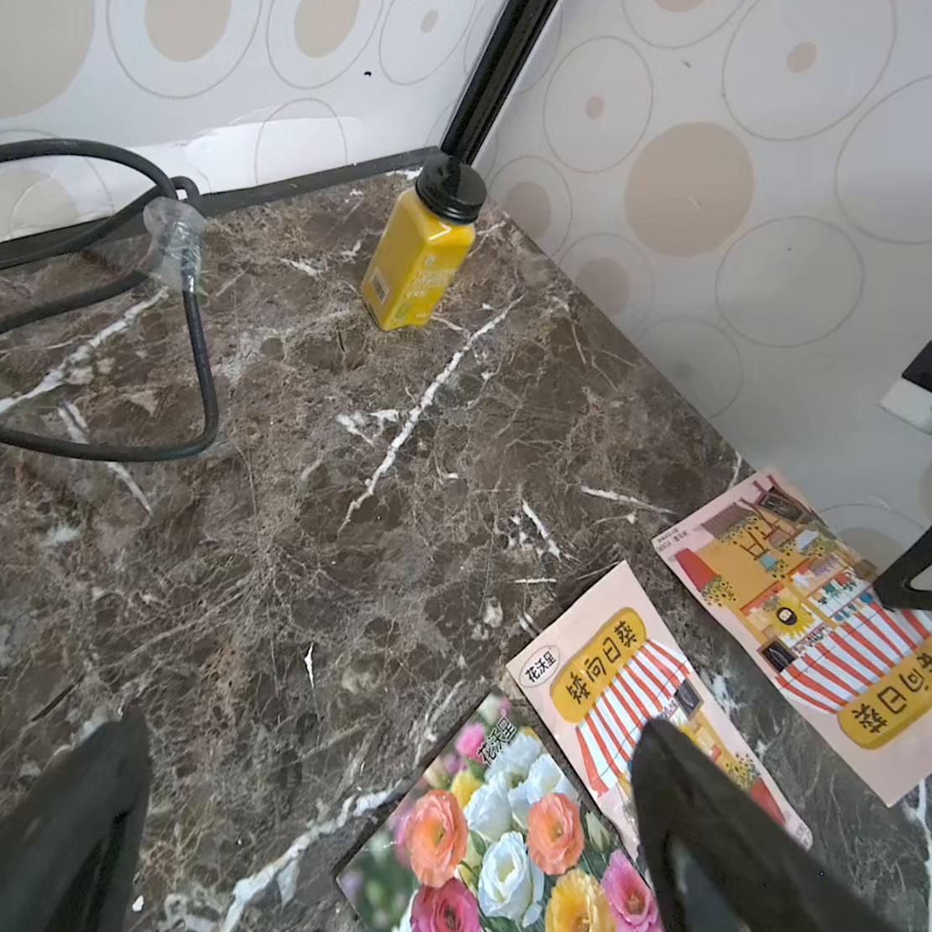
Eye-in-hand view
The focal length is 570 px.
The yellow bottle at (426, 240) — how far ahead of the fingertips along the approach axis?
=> Approximately 0.292 meters.
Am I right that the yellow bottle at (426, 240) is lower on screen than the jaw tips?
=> No.
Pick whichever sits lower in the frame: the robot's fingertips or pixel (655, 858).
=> Pixel (655, 858) is lower in the frame.
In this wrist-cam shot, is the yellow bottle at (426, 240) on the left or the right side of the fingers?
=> That's right.
